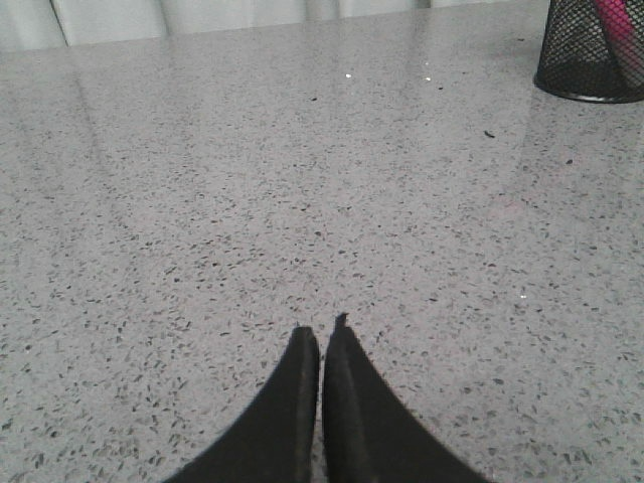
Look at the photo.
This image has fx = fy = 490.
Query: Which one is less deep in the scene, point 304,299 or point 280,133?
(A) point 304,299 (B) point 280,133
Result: A
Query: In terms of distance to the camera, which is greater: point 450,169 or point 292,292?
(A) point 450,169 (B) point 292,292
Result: A
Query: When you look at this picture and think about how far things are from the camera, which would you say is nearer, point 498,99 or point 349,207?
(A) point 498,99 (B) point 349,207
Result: B
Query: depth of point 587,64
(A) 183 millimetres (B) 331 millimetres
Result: B
